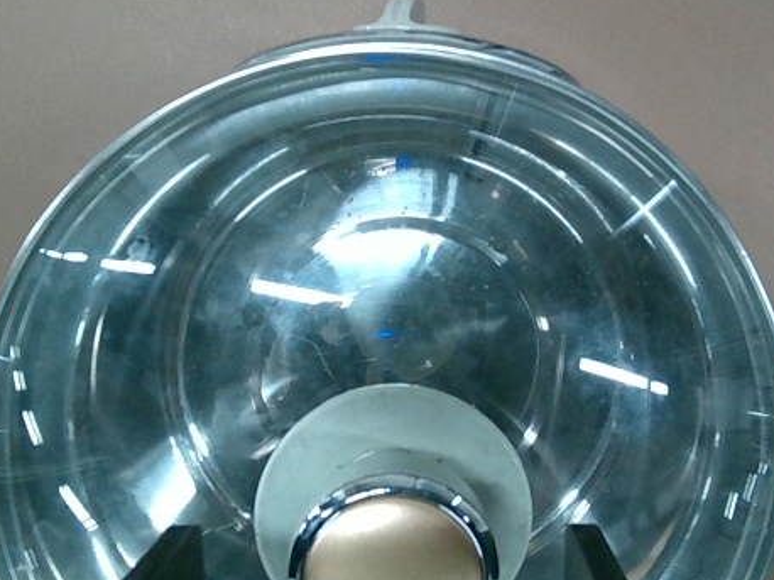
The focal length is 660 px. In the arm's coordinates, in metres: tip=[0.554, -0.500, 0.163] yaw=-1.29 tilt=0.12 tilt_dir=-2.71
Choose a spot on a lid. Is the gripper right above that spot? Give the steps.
Lid: at (381, 207)
Going straight down, the gripper lands at: (385, 542)
Error right in the image ~ -0.001 m
Error up in the image ~ 0.080 m
Image right, in the arm's axes = (cos(yaw), sin(yaw)) = (cos(-1.29), sin(-1.29)) = (0.277, -0.961)
Image up, in the arm's axes = (-sin(yaw), cos(yaw)) = (0.961, 0.277)
Move = error right * image right + error up * image up = -0.001 * (0.277, -0.961) + 0.080 * (0.961, 0.277) = (0.077, 0.023) m
Goal = tip + move = (0.554, -0.500) + (0.077, 0.023) = (0.631, -0.477) m
Distance to move = sqrt(0.077**2 + 0.023**2) = 0.080 m
Lined up (within 0.02 m)? 0.080 >= 0.02, so no
